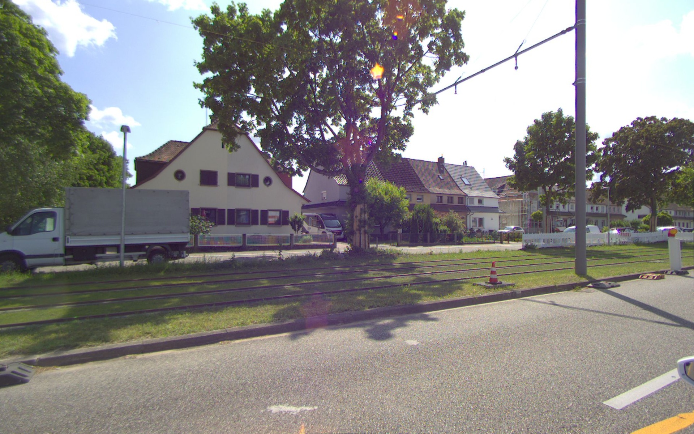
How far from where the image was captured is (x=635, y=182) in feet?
107

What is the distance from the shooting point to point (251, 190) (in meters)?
28.7

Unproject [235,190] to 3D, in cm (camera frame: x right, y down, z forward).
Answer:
(-904, -225, 2807)

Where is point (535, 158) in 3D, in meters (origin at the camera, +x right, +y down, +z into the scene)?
(13.34, -4.22, 25.52)

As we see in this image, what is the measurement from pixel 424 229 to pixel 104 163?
1357 inches

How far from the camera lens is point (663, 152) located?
32447mm

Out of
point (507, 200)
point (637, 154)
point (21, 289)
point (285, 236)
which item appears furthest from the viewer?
point (507, 200)

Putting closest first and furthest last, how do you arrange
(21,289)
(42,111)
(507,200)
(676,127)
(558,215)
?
(21,289) < (42,111) < (676,127) < (507,200) < (558,215)

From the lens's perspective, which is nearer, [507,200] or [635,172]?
[635,172]

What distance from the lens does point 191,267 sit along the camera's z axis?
12.0m

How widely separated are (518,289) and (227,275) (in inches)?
313

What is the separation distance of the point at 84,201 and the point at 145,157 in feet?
52.5

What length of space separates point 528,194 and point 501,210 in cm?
443

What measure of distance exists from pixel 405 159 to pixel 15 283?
4230cm

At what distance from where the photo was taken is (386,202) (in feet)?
113

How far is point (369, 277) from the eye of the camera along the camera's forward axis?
10.4 m

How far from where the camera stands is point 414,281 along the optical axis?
945 centimetres

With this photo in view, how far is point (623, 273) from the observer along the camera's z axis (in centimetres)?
1097

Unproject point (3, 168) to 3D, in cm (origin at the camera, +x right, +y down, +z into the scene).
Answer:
(-1565, -221, 1610)

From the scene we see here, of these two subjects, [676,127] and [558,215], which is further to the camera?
[558,215]

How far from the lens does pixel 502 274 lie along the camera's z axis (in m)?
10.7

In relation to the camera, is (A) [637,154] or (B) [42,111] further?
(A) [637,154]

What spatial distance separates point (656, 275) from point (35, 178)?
26.4 metres
